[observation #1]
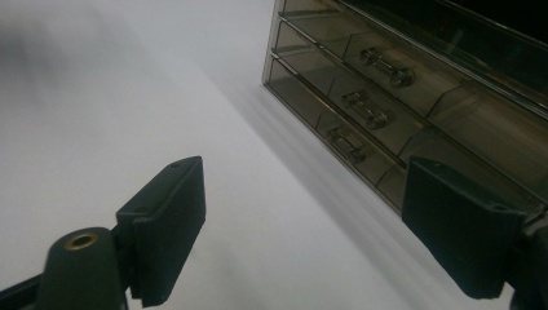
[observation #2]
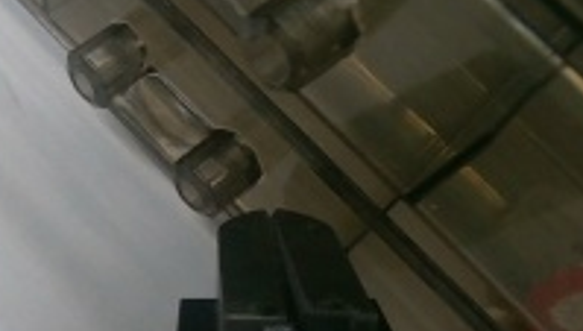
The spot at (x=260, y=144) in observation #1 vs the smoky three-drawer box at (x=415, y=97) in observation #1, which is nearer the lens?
Closer: the smoky three-drawer box at (x=415, y=97) in observation #1
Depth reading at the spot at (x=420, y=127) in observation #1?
Close to 7in.
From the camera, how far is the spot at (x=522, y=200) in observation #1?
Depth: 5in.
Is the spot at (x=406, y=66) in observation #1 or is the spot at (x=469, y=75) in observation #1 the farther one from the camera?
That's the spot at (x=406, y=66) in observation #1.
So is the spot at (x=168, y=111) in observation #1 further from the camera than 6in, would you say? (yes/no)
Yes.
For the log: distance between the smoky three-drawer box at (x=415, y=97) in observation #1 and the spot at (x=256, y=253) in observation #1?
Looks like 5in.
